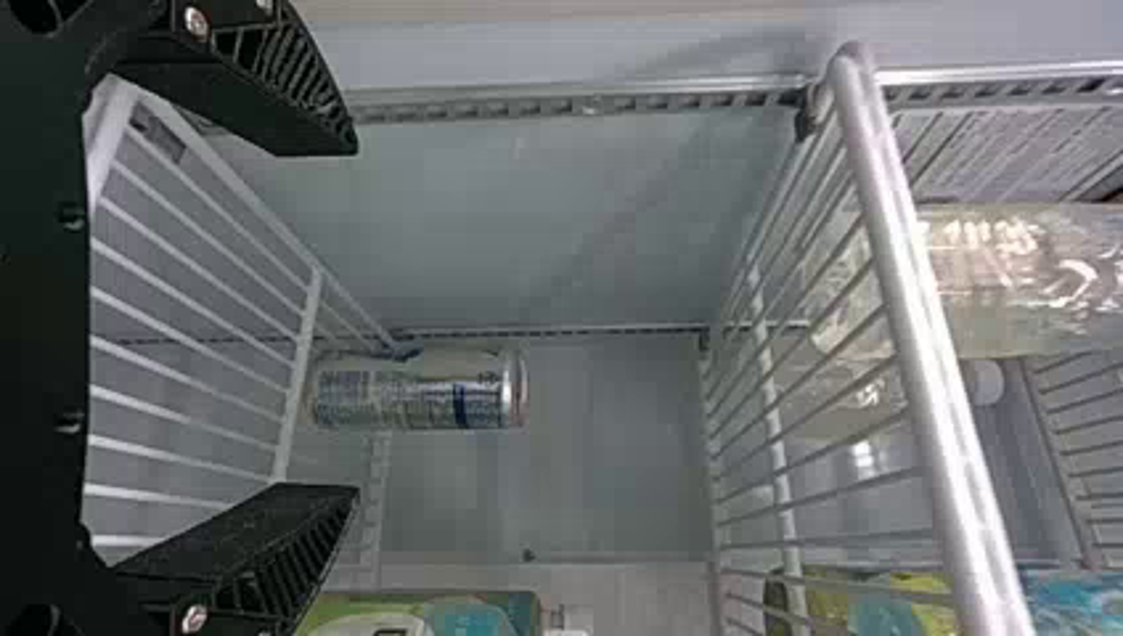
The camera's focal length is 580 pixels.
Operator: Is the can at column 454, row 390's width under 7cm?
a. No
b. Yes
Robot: b
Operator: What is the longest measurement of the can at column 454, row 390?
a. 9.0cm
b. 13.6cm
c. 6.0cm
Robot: b
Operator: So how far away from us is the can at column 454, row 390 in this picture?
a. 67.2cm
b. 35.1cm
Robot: b
